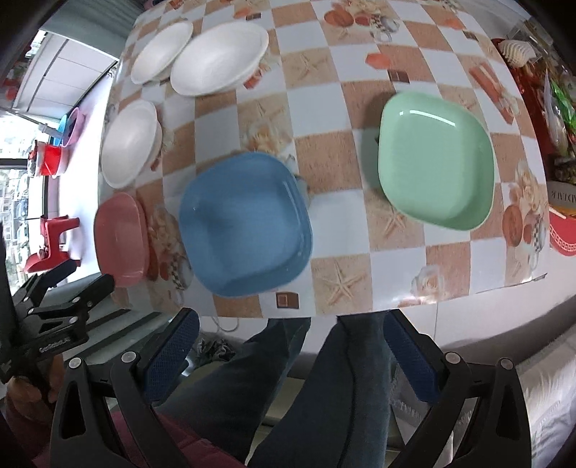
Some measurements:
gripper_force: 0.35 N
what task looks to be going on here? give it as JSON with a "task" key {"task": "arranging dishes on a table"}
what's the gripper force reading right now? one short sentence The gripper force reads 0.35 N.
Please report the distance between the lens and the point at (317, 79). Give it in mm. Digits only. 222
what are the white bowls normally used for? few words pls holding or serving food
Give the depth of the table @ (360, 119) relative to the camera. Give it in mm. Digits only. 218
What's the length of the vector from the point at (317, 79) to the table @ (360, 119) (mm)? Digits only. 79
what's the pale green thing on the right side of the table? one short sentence It's a plate.
